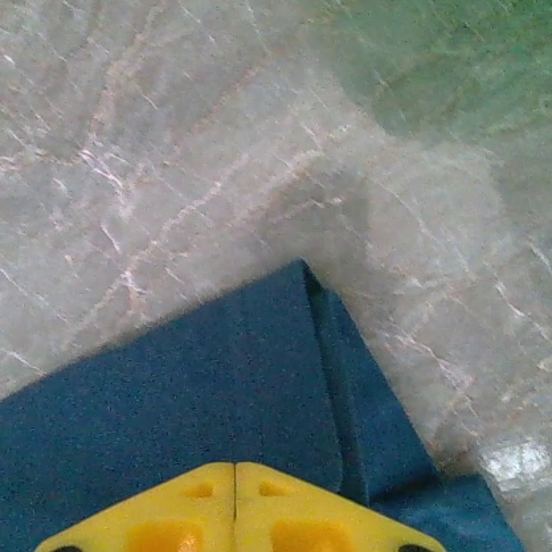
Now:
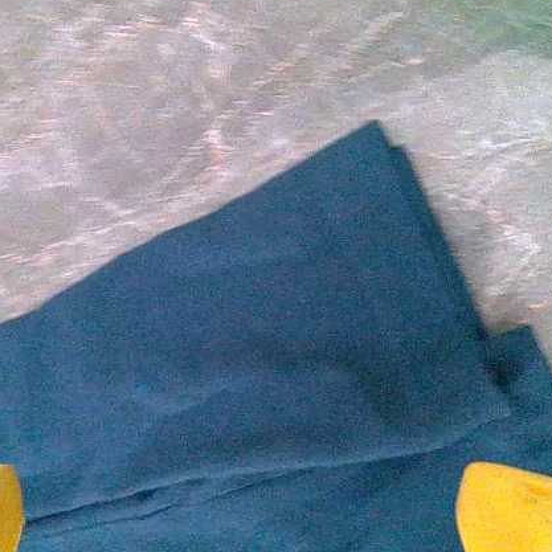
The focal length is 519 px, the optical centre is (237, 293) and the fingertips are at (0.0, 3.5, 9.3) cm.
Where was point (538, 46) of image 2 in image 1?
[453, 188]
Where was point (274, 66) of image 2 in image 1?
[188, 205]
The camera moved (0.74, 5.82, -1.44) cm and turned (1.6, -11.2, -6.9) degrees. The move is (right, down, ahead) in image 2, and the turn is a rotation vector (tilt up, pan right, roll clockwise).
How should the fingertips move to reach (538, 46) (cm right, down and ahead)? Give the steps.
In image 1: (453, 188)
Lens distortion: small
Without the rotation = (453, 188) rotated by (-1.6, 11.2, 6.9) degrees = (595, 228)
Disparity in y = 228 - 46 = 182 px
Pixels from centre = 228 - 293 = -65 px
Depth = (focal length * move down - pixels from centre * move ahead) / disparity = (519 * 5.82 - (-65) * (-1.44)) / 182 = (3020.58 - 93.6) / 182 = 2926.98 / 182 = 16.1 cm
Right of the camera ≈ 9.5 cm
Down from the camera ≈ -7.7 cm
Offset = (right, down, depth) - fingertips = (9.5, -7.7, 16.1) - (0.0, 3.5, 9.3) = (9.5, -11.2, 6.8) cm
Would the fingertips close on that exact spot? no
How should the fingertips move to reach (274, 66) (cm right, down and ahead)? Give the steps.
In image 1: (188, 205)
Lens distortion: small
Without the rotation = (188, 205) rotated by (-1.6, 11.2, 6.9) degrees = (300, 221)
Disparity in y = 221 - 66 = 155 px
Pixels from centre = 221 - 293 = -72 px
Depth = (focal length * move down - pixels from centre * move ahead) / disparity = (519 * 5.82 - (-72) * (-1.44)) / 155 = (3020.58 - 103.68) / 155 = 2916.9 / 155 = 18.8 cm
Right of the camera = (x - centre x) * depth / focal length = (274 - 237) * 18.8 / 519 = 1.3 cm
Down from the camera = (y - centre y) * depth / focal length = (66 - 293) * 18.8 / 519 = -8.2 cm
Offset = (right, down, depth) - fingertips = (1.3, -8.2, 18.8) - (0.0, 3.5, 9.3) = (1.3, -11.7, 9.5) cm
Would the fingertips close on that exact spot? no
